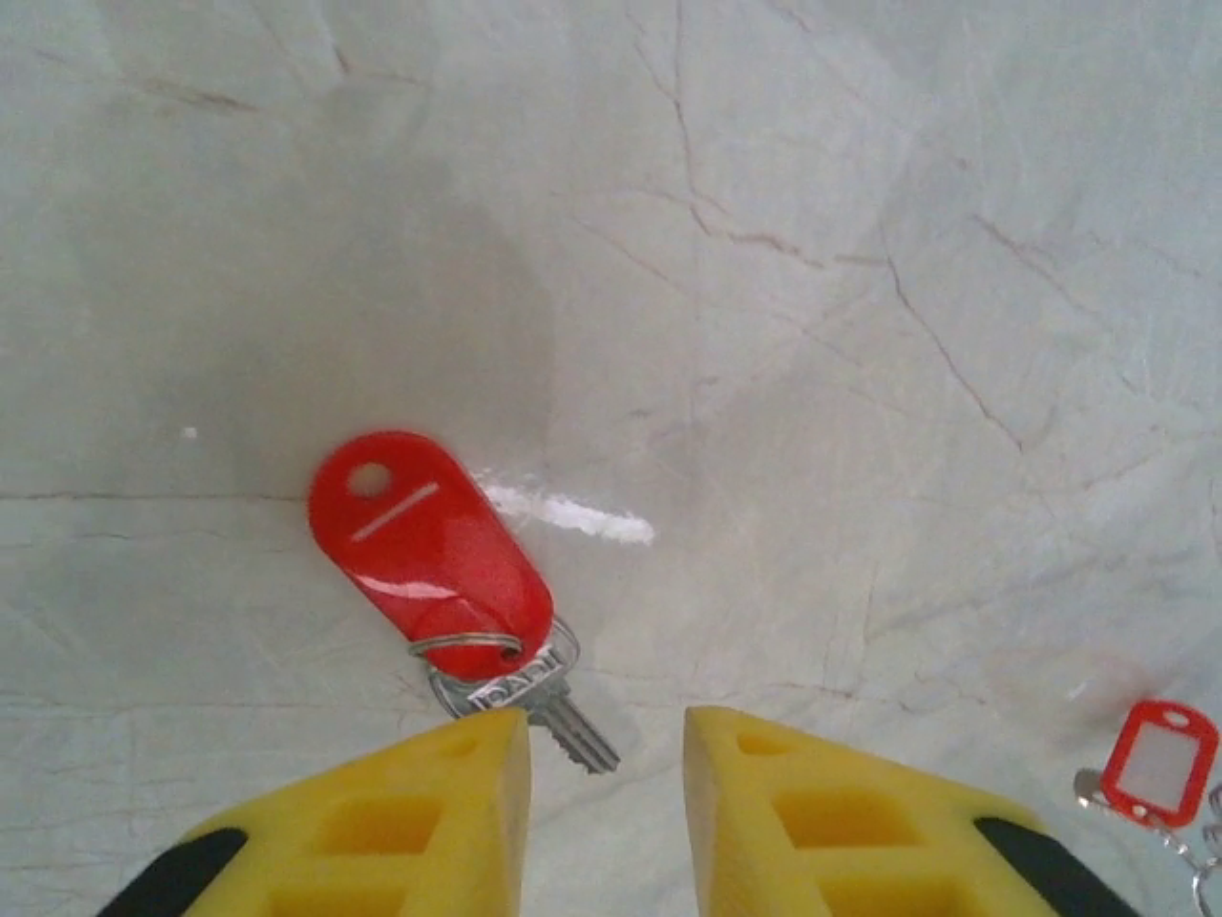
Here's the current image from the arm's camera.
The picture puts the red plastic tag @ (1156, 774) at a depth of 212 mm.
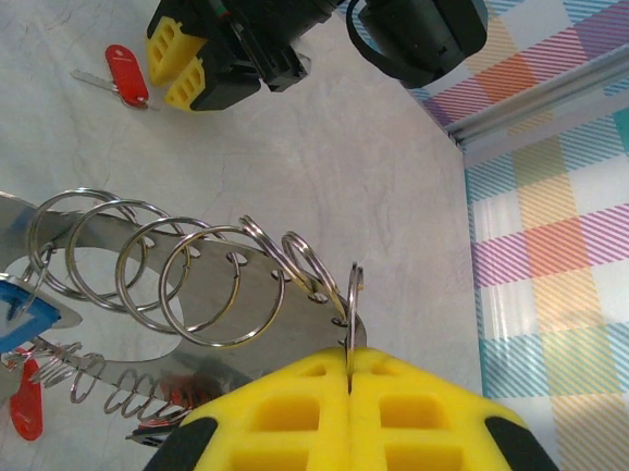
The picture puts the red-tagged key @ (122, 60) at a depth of 315 mm.
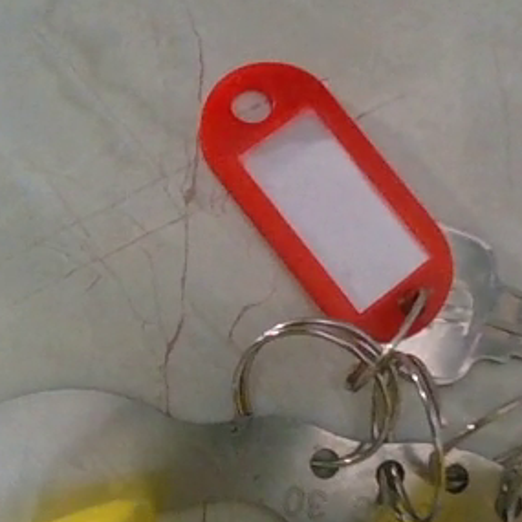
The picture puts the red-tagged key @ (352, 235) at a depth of 111 mm.
